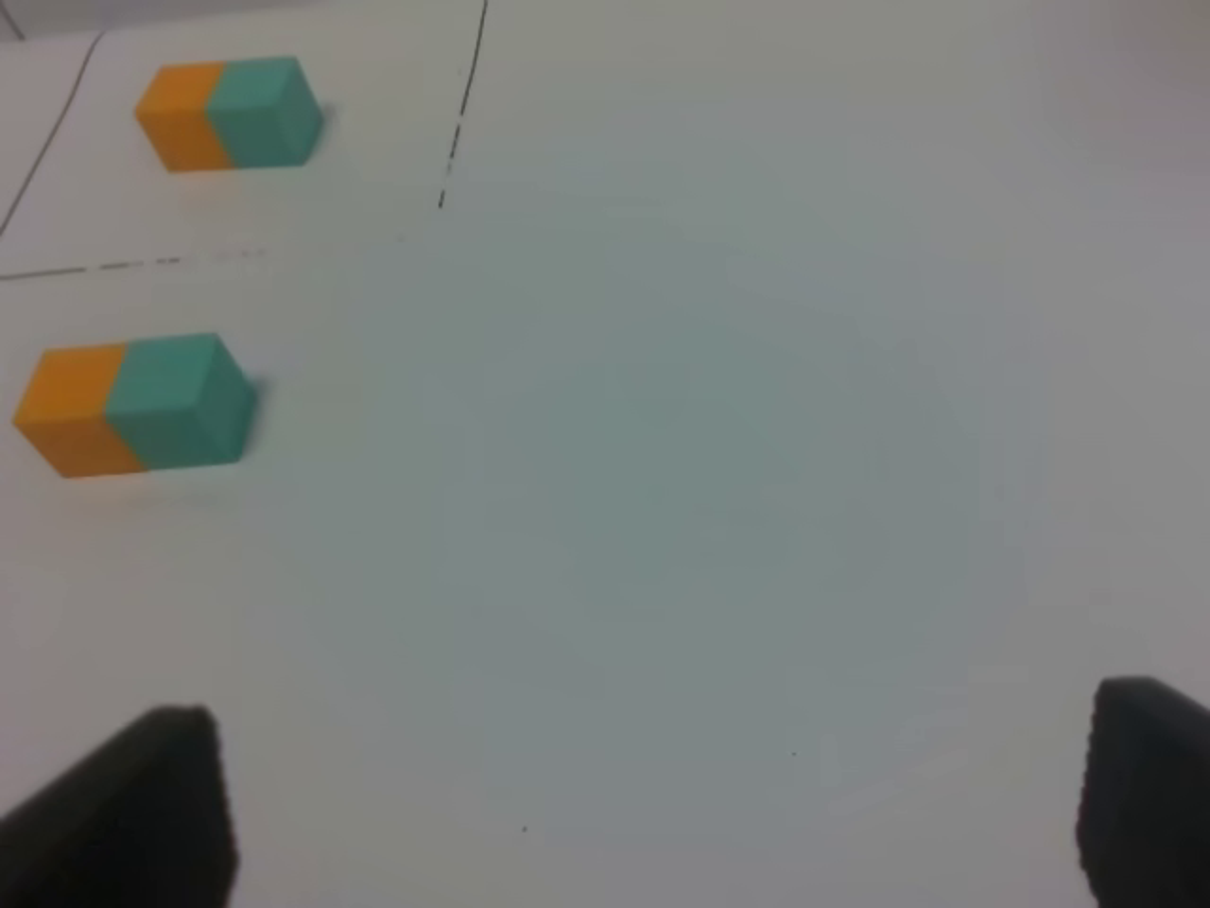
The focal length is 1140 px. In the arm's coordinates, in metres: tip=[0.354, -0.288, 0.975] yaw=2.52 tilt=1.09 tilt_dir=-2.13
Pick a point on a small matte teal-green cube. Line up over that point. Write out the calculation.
Small matte teal-green cube: pixel (182, 401)
Spot straight below the gripper: below the picture
Error right in the picture ≈ -0.196 m
Error up in the picture ≈ 0.257 m
Picture right, in the arm's axes = (cos(yaw), sin(yaw)) = (cos(2.52), sin(2.52)) = (-0.813, 0.582)
Picture up, in the arm's axes = (-sin(yaw), cos(yaw)) = (-0.582, -0.813)
Move = error right × picture right + error up × picture up = -0.196 × (-0.813, 0.582) + 0.257 × (-0.582, -0.813) = (0.010, -0.323) m
Goal = tip + move = (0.354, -0.288) + (0.010, -0.323) = (0.364, -0.611) m
Length of the move = √(0.010² + (-0.323)²) = 0.323 m
Lined up already (within 0.02 m)? 0.323 ≥ 0.02, so no
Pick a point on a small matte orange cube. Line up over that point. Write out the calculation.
Small matte orange cube: pixel (61, 415)
Spot straight below the gripper: below the picture
Error right in the picture ≈ -0.246 m
Error up in the picture ≈ 0.256 m
Picture right, in the arm's axes = (cos(yaw), sin(yaw)) = (cos(2.52), sin(2.52)) = (-0.813, 0.582)
Picture up, in the arm's axes = (-sin(yaw), cos(yaw)) = (-0.582, -0.813)
Move = error right × picture right + error up × picture up = -0.246 × (-0.813, 0.582) + 0.256 × (-0.582, -0.813) = (0.051, -0.351) m
Goal = tip + move = (0.354, -0.288) + (0.051, -0.351) = (0.405, -0.639) m
Length of the move = √(0.051² + (-0.351)²) = 0.355 m
Lined up already (within 0.02 m)? 0.355 ≥ 0.02, so no
